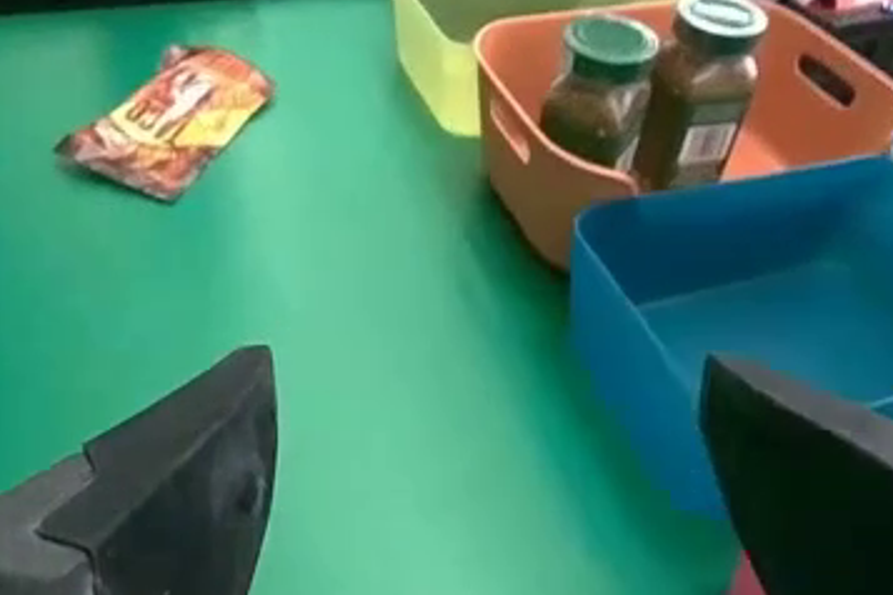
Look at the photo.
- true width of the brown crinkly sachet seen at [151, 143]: 2.4 inches
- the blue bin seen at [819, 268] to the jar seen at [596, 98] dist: 6.2 inches
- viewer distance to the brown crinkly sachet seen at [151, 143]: 17.8 inches
